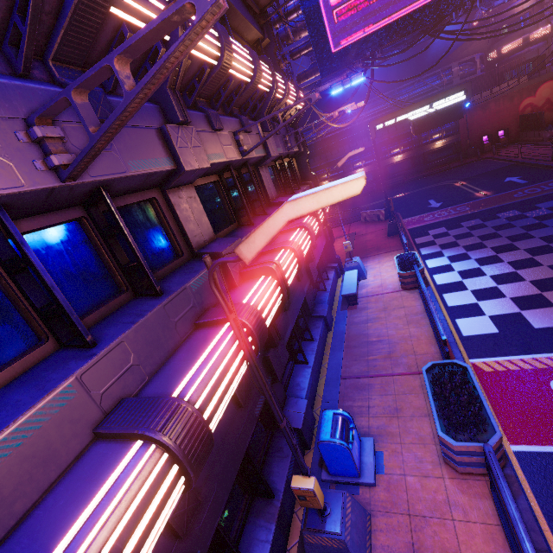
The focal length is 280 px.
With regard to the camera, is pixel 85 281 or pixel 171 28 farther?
pixel 85 281

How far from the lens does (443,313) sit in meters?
10.1

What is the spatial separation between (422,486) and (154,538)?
17.7 feet

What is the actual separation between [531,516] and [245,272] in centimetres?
634

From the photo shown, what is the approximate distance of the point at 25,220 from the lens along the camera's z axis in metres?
3.00

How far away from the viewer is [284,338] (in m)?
7.25

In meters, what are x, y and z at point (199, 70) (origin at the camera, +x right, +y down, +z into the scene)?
(-1.47, -3.93, 5.27)

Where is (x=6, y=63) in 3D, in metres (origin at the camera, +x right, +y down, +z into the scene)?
(-2.74, -2.16, 2.81)

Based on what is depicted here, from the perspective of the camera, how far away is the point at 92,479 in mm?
2254

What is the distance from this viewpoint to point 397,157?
3722cm

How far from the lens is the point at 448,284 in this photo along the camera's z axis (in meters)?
11.6

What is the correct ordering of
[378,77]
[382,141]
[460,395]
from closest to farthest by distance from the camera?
[460,395] < [382,141] < [378,77]

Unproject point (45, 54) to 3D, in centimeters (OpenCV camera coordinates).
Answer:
(-260, -250, 311)

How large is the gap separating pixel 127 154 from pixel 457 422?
7494mm

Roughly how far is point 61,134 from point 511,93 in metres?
45.1

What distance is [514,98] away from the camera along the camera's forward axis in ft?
104

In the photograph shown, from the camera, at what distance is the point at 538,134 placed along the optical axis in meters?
28.8

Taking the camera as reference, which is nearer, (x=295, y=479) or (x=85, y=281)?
(x=85, y=281)

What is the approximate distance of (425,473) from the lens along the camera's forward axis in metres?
5.60

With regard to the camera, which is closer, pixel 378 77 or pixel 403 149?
pixel 403 149

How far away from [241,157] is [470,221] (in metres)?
16.0

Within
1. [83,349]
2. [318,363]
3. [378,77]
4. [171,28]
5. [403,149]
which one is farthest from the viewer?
[378,77]

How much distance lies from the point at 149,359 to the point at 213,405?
3.41ft
